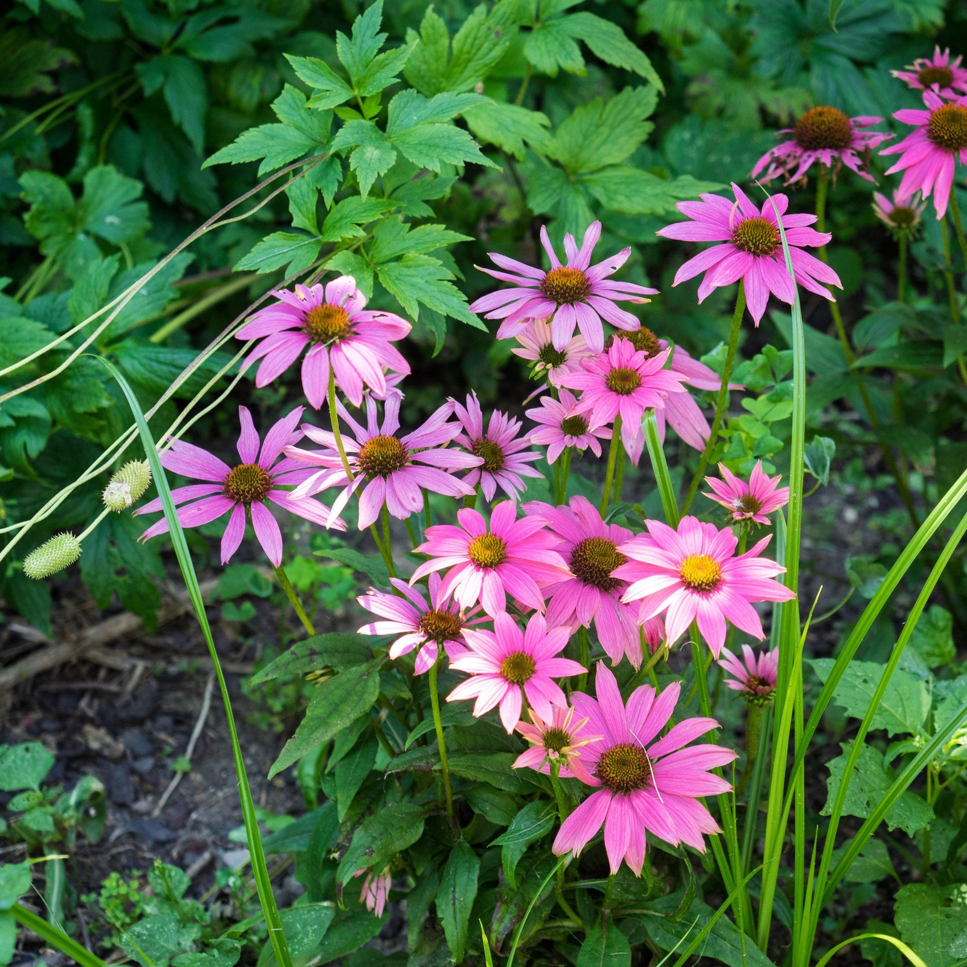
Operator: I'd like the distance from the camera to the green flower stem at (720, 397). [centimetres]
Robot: Approximately 72.8 cm
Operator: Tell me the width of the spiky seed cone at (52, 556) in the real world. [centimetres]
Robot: Approximately 1.6 cm
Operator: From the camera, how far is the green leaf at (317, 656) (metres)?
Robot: Approximately 0.719 m
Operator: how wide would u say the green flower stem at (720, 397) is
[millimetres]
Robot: Approximately 4 mm
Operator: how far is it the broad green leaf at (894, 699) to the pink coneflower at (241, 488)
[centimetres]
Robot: Approximately 37.8 cm
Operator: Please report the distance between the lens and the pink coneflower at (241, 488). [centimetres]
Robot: Approximately 68.5 cm
